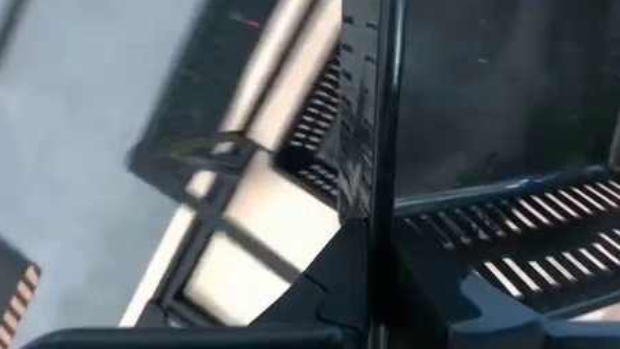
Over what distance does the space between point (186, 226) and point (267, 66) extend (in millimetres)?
177

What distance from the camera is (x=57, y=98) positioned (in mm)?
1567

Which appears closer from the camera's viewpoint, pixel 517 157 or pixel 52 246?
pixel 517 157

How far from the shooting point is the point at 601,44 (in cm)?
21.1

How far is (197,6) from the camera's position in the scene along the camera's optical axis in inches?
54.03

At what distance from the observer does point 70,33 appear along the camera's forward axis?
5.032 ft

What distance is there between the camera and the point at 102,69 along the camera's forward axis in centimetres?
150.0

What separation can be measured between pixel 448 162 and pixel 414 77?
0.045 meters

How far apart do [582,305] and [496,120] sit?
89 mm

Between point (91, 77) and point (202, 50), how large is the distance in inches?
37.57

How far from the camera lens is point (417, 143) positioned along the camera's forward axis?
197mm

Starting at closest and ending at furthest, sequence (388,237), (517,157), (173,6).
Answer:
(388,237), (517,157), (173,6)

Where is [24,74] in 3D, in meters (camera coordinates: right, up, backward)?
(-1.018, 0.356, -1.608)

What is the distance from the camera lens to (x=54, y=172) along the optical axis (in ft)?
5.214

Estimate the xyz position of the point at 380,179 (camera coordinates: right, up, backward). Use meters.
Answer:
(0.015, -0.001, -0.096)

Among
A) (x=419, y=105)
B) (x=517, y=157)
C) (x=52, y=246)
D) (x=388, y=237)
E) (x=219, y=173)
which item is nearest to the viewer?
(x=388, y=237)

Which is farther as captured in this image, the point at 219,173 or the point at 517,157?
the point at 219,173

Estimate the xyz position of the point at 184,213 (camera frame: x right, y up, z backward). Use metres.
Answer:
(-0.125, -0.039, -0.455)

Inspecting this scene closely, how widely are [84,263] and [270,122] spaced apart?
55.95 inches

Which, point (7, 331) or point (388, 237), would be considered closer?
point (388, 237)

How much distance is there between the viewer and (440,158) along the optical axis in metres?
0.203

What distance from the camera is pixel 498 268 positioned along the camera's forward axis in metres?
0.171

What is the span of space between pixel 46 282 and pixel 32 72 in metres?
0.749
